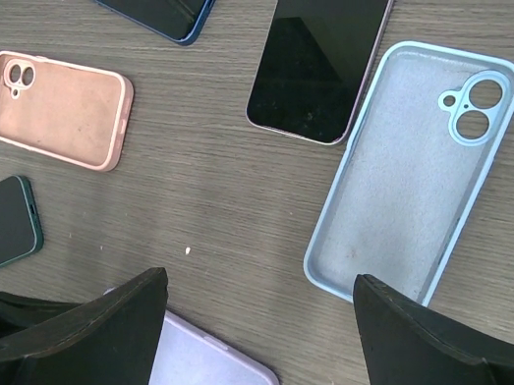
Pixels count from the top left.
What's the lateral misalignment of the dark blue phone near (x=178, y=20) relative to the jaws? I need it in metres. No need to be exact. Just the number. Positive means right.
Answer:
-0.06
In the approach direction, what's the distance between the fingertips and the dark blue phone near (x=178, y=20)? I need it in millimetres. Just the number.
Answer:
209
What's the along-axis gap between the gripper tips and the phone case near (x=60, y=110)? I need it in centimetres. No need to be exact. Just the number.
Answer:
20
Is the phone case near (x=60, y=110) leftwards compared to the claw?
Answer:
Yep
